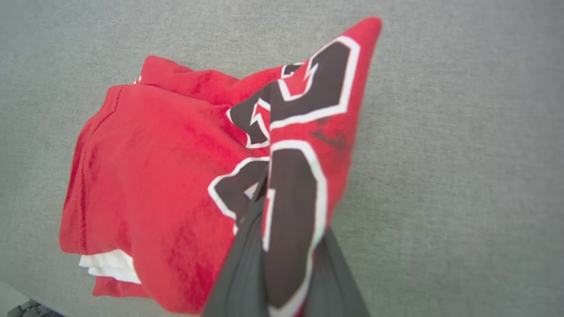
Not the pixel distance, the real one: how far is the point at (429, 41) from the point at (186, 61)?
roughly 21.0 cm
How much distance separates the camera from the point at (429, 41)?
roughly 17.1 cm
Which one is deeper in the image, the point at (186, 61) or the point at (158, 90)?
the point at (186, 61)
